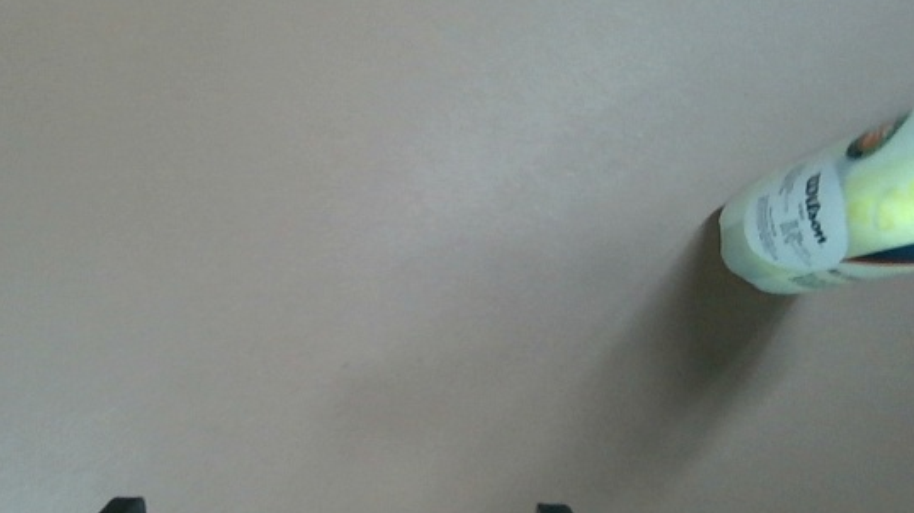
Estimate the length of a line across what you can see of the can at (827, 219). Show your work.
Actual size ≈ 6.9 cm
Edge pixels: (815, 154), (839, 283)
Size in the image = √((839 - 815)² + (283 - 154)²) = 131 px
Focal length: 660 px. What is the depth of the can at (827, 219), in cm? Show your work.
Distance = focal length × actual size / size in the image = 660 × 6.9 / 131 = 34.8 cm
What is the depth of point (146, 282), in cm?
36.8
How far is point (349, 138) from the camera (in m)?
0.394
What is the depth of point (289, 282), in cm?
37.8
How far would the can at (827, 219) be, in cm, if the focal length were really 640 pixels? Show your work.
Distance = focal length × actual size / size in the image = 640 × 6.9 / 131 = 33.7 cm
